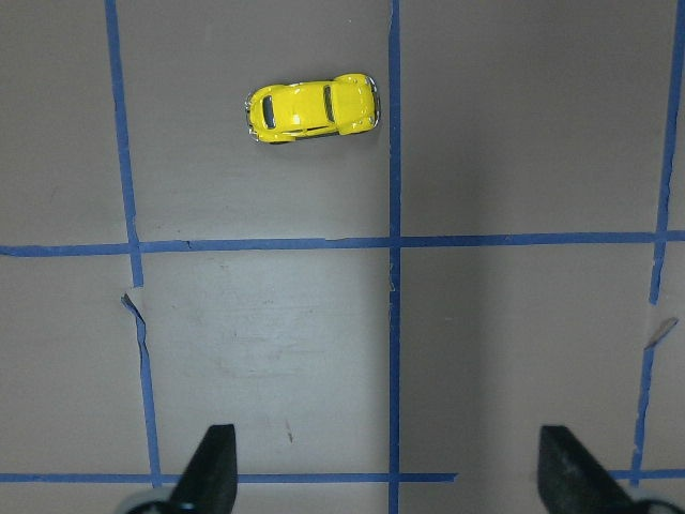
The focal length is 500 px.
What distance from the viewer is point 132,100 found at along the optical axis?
43.3 centimetres

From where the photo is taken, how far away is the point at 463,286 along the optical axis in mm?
463

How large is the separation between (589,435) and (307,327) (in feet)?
0.985

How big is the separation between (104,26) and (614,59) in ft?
1.437

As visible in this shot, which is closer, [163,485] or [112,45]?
[112,45]

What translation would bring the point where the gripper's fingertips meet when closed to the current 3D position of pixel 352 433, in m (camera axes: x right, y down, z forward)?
(-0.006, 0.118, 0.333)

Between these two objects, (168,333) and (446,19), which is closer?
(446,19)

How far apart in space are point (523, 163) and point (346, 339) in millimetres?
230

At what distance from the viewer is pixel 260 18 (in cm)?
42.0

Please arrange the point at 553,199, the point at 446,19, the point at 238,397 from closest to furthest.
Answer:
the point at 446,19, the point at 553,199, the point at 238,397

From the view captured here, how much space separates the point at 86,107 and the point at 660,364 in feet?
1.916

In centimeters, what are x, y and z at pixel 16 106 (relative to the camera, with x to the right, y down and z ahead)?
(-29.2, -13.2, 43.5)

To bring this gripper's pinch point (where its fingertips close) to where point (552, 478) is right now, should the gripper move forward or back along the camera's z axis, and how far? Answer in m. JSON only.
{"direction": "back", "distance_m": 0.025}

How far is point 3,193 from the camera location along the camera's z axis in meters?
0.450

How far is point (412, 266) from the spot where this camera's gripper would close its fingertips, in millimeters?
307

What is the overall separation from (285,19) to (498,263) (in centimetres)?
28.6

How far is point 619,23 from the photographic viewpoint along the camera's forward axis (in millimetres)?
417

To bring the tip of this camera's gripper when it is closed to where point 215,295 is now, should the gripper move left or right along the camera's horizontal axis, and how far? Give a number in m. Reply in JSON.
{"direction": "left", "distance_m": 0.136}

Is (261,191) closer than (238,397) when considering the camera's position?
Yes

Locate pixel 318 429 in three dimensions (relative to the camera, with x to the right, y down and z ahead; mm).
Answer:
(-29, 173, 493)

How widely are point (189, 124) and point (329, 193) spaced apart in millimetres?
137

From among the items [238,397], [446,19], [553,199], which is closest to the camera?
[446,19]

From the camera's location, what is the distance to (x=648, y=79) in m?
0.426

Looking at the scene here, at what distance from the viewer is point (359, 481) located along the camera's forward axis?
1.652 ft

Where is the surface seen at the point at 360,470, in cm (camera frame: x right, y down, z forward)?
(1.3, 21.7, 50.2)

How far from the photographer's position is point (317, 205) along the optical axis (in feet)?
1.477

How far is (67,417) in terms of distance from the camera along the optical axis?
493 mm
